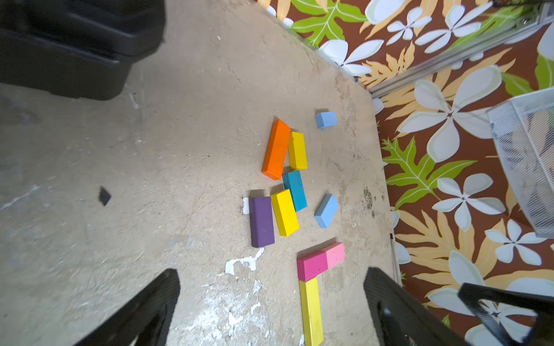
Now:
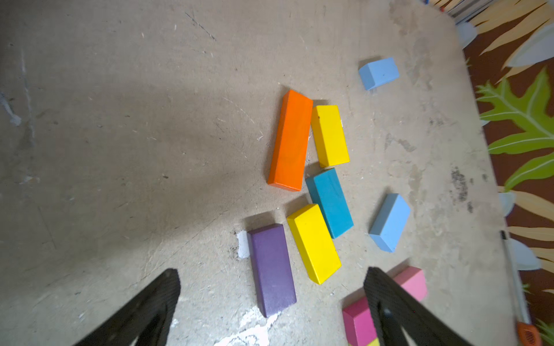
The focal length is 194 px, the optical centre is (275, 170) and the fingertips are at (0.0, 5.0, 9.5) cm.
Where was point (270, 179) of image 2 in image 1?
[264, 169]
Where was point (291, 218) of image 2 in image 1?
[274, 194]
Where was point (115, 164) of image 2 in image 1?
[183, 142]
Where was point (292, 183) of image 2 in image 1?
[276, 173]
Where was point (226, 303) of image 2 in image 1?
[234, 238]
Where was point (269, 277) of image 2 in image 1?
[261, 225]
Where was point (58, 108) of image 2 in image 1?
[157, 104]
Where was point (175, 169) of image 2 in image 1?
[213, 152]
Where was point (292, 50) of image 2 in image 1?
[280, 95]
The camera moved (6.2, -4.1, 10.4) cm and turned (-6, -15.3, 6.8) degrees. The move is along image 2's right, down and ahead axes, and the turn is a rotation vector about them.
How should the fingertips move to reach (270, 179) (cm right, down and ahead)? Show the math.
In image 1: (264, 169)
Lens distortion: small
Corrected for the turn = (264, 169) rotated by (6, 15.3, -6.8) degrees = (315, 146)
Disparity in x = 315 - 270 = 45 px
Pixels from centre = 315 - 275 = 40 px
Depth = (focal length × move right - pixels from centre × move ahead) / disparity = (194 × 6.2 - 40 × 10.4) / 45 = (1202.8 - 416) / 45 = 786.8 / 45 = 17.5 cm
Right of the camera = (x - centre x) × depth / focal length = (270 - 275) × 17.5 / 194 = -0.5 cm
Down from the camera = (y - centre y) × depth / focal length = (179 - 170) × 17.5 / 194 = 0.8 cm
Offset = (right, down, depth) - fingertips = (-0.5, 0.8, 17.5) - (0.0, 5.0, 9.5) = (-0.5, -4.2, 8.0) cm
Would the fingertips close on that exact spot? no
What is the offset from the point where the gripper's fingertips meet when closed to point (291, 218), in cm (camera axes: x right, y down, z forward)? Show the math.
In image 1: (274, 194)
Lens distortion: small
Corrected for the turn = (274, 194) rotated by (6, 15.3, -6.8) degrees = (328, 171)
Disparity in y = 171 - 218 = -47 px
Pixels from centre = 171 - 170 = 1 px
Depth = (focal length × move down - pixels from centre × move ahead) / disparity = (194 × (-4.1) - 1 × 10.4) / (-47) = (-795.4 - 10.4) / (-47) = -805.8 / (-47) = 17.1 cm
Right of the camera ≈ 1.4 cm
Down from the camera ≈ 3.9 cm
Offset = (right, down, depth) - fingertips = (1.4, 3.9, 17.1) - (0.0, 5.0, 9.5) = (1.4, -1.1, 7.6) cm
Would the fingertips close on that exact spot? no
